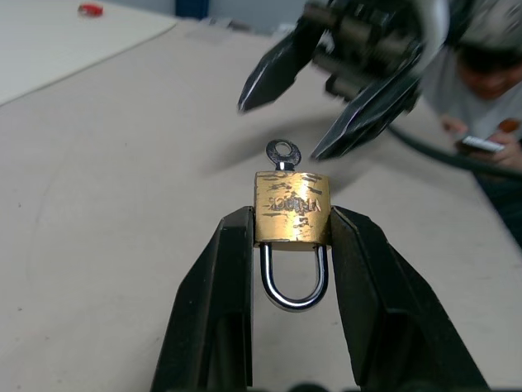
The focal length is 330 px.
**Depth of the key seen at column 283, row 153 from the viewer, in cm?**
about 12 centimetres

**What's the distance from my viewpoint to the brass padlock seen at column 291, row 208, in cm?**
about 10 centimetres

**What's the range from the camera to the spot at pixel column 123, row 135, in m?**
about 0.23 metres

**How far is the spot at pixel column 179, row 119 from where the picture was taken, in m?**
about 0.26 metres

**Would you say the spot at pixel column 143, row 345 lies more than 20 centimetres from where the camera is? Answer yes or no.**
no

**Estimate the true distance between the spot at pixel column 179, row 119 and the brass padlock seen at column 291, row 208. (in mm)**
about 191 millimetres

